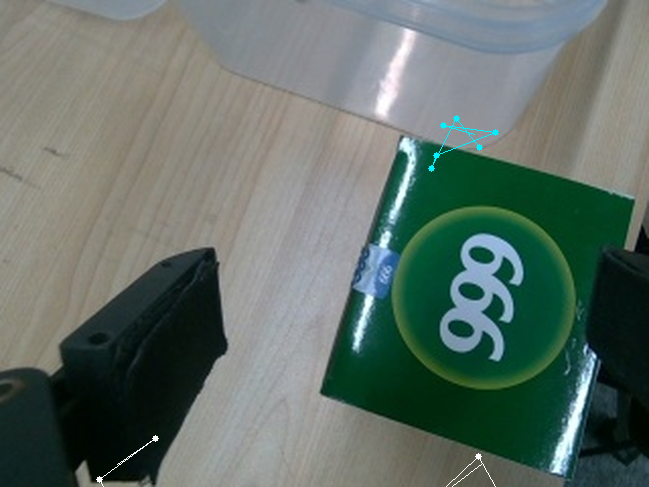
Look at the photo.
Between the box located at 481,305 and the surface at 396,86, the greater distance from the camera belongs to the surface at 396,86.
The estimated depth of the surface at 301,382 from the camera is 21.3 centimetres.
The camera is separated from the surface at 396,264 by 13.6 centimetres.
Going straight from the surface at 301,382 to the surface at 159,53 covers 19.8 centimetres.
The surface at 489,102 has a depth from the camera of 18.1 centimetres.
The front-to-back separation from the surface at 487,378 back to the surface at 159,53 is 13.1 centimetres.
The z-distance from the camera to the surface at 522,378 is 12.4 centimetres.
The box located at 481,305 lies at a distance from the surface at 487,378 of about 2.1 centimetres.
